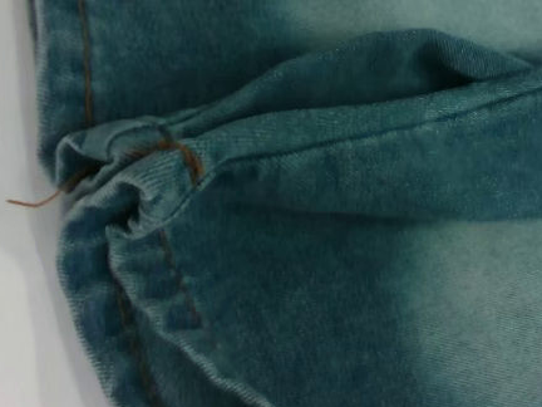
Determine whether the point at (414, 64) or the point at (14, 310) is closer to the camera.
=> point at (14, 310)
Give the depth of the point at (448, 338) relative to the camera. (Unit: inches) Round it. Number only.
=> 10
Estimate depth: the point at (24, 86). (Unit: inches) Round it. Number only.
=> 8
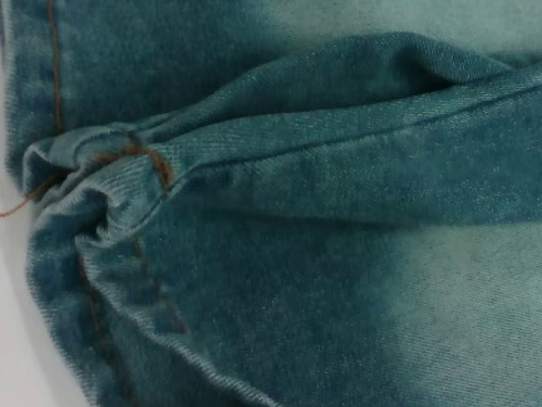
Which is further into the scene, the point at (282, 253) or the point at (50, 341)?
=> point at (282, 253)
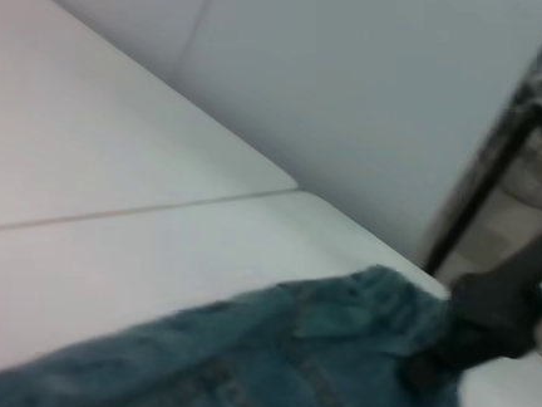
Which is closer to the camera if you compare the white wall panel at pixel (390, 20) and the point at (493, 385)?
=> point at (493, 385)
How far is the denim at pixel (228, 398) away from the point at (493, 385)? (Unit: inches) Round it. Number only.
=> 12
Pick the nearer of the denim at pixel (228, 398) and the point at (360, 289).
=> denim at pixel (228, 398)
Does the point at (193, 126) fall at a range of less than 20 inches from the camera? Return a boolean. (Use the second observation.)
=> true
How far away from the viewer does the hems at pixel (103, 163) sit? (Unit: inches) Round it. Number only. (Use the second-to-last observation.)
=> 7
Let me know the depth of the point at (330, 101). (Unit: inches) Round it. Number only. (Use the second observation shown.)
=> 9
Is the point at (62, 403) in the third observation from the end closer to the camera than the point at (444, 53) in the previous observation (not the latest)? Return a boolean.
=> true
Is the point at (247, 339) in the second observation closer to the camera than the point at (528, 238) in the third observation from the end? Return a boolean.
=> true
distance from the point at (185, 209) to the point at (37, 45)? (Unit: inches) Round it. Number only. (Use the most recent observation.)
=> 12
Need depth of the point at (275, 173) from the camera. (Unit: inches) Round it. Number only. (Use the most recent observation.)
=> 34
